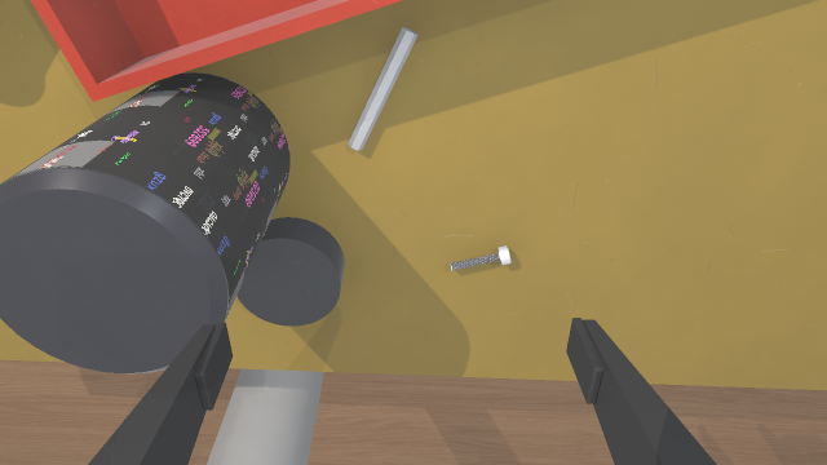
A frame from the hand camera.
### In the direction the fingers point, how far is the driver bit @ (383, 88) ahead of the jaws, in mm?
148 mm more.

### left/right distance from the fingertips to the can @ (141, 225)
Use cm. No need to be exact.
Estimate: 7 cm to the left.

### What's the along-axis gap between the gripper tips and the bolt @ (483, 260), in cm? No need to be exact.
Roughly 15 cm.

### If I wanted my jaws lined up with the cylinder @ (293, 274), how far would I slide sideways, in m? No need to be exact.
Roughly 0.05 m to the left.

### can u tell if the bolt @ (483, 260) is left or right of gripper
From what I can see, right.

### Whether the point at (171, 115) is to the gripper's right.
No.

